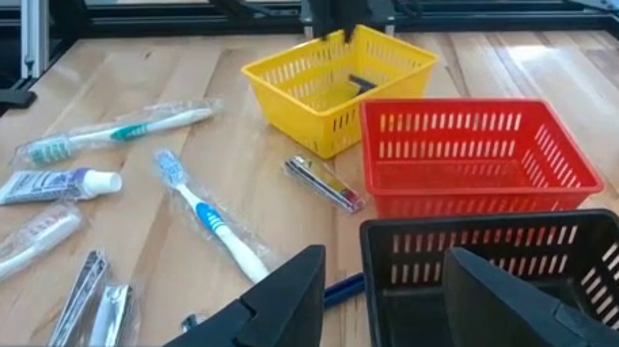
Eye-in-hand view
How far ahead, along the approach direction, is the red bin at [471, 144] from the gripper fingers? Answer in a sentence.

Only counting the approach direction, the red bin at [471, 144] is forward of the fingertip plane by 26.6 cm.

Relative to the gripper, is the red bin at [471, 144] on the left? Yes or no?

no

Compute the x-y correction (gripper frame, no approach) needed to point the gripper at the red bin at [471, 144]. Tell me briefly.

Go 9.0 cm to the right and 4.2 cm down.

